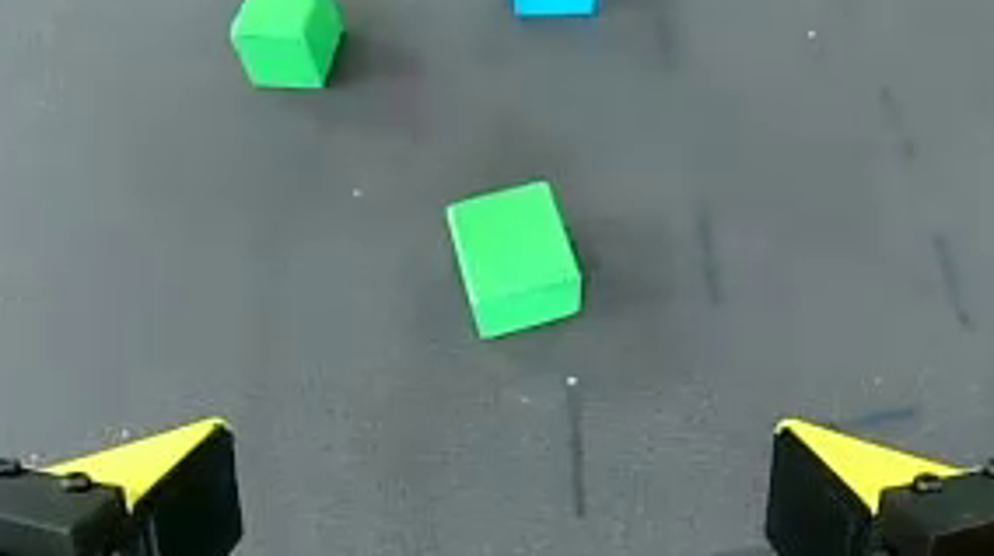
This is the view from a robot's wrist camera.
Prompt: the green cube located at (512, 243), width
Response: 2.9cm

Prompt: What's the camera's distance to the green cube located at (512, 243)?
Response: 19.7cm

